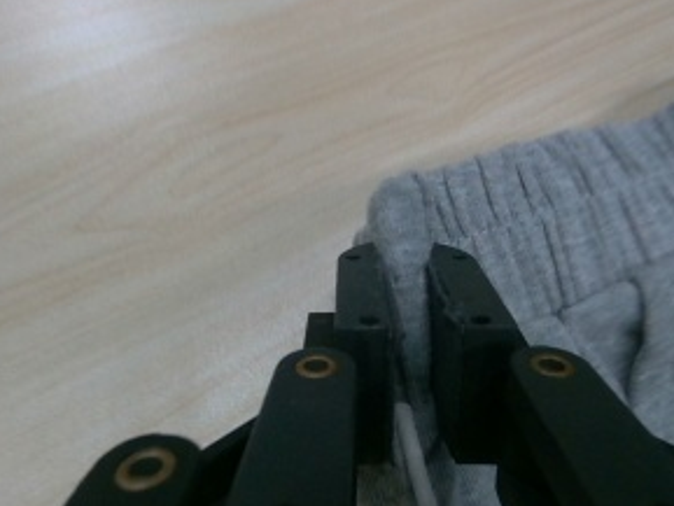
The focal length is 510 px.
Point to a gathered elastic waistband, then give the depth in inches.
x=521, y=204, 5.7 inches
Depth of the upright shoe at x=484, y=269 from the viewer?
no upright shoe in this image
